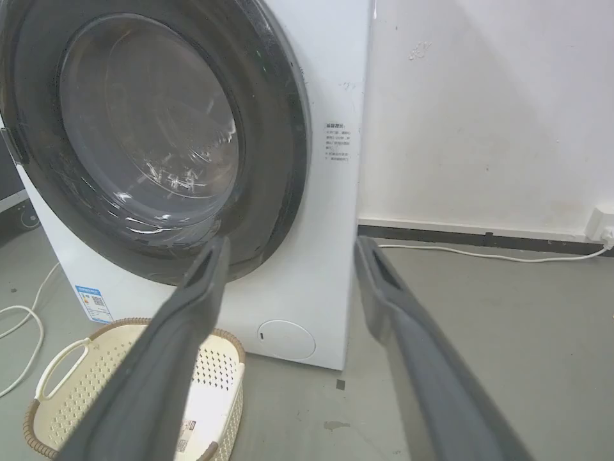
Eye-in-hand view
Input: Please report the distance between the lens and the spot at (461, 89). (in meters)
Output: 0.820
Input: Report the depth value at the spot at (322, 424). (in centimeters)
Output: 56.3
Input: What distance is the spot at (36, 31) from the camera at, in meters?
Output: 0.370
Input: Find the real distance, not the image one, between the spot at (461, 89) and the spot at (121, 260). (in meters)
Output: 0.880
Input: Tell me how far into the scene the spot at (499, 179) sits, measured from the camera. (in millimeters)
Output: 914
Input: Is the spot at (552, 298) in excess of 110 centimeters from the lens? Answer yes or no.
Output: No
